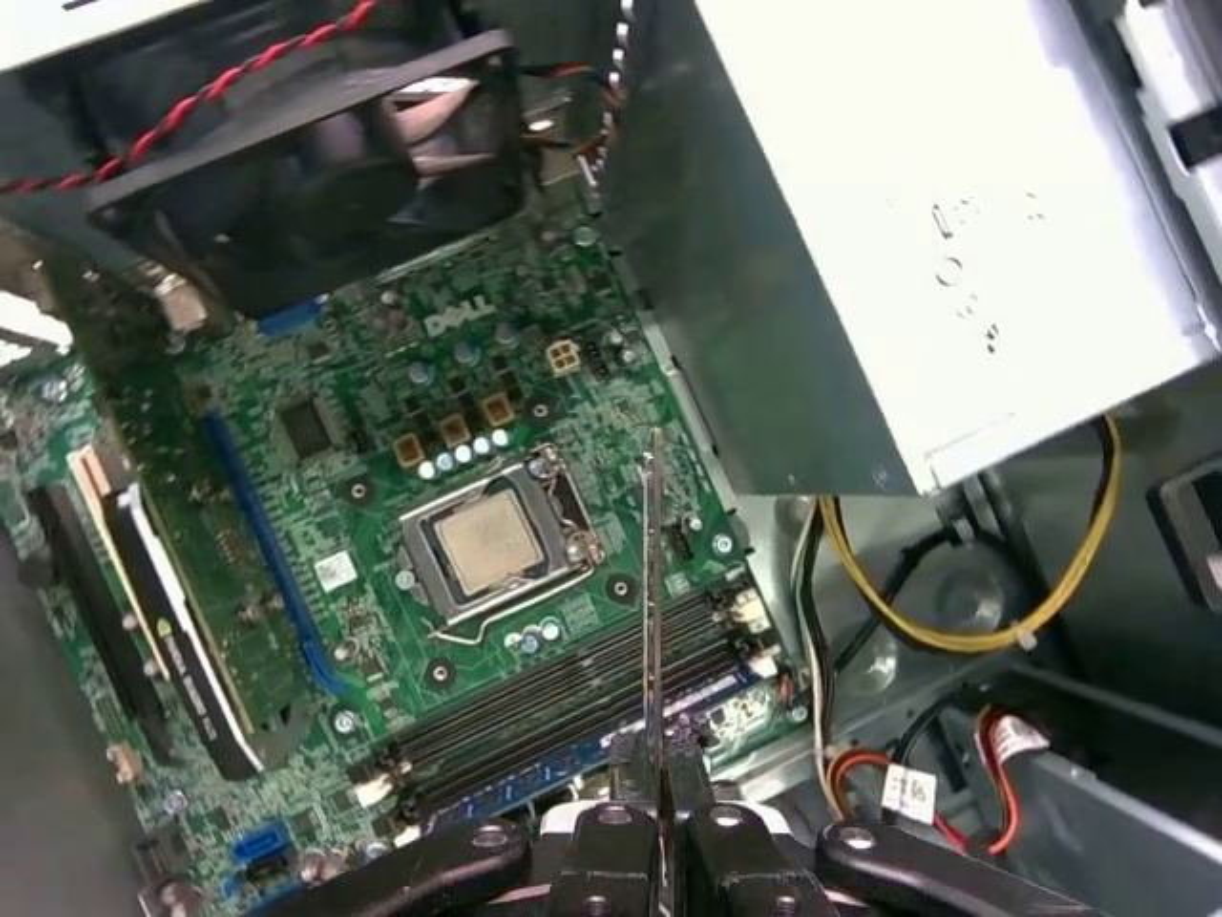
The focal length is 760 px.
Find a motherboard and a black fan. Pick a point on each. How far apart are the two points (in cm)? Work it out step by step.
Motherboard: at (329, 535), depth ≈ 28.4 cm
Black fan: at (340, 170), depth ≈ 17.8 cm
Gap in the image plane ≈ 10.4 cm
Depth gap = 28.4 − 17.8 = 10.6 cm
Total distance = √(gap in the image plane² + depth gap²) = √(10.4² + 10.6²) = 14.8 cm
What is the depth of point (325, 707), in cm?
28.1
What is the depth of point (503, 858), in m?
0.102
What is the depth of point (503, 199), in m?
0.232
